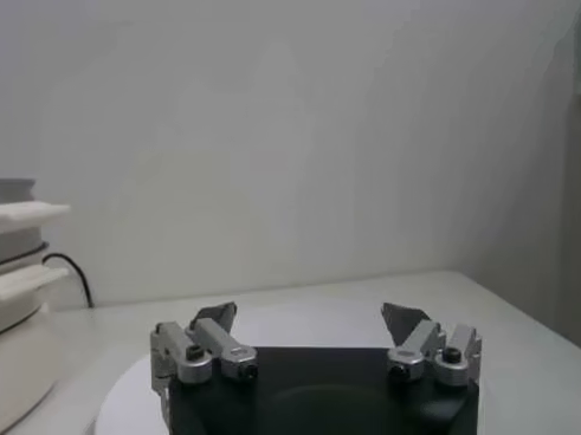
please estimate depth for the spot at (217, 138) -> around 0.643 meters
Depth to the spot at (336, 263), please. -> around 0.672 meters
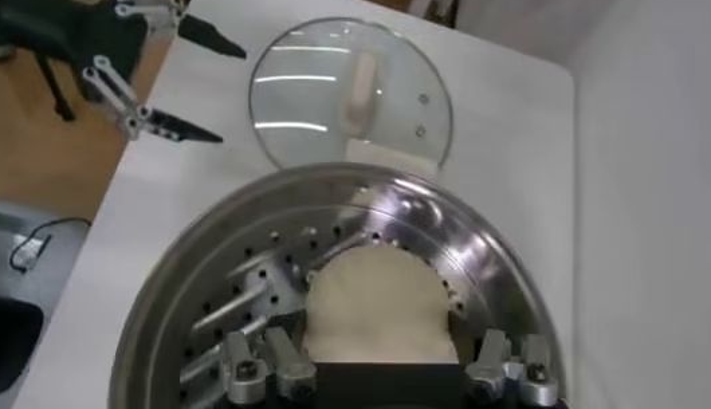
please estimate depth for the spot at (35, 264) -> around 0.934 meters
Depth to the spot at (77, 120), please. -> around 1.313 meters
